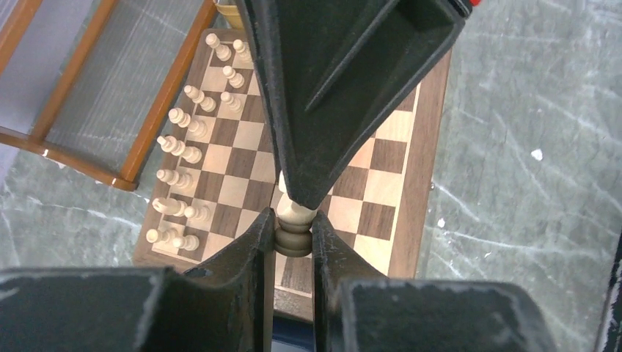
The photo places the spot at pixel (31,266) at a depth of forty-one centimetres.
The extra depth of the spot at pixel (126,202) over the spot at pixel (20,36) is twelve centimetres.
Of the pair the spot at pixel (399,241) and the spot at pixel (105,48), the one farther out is the spot at pixel (105,48).
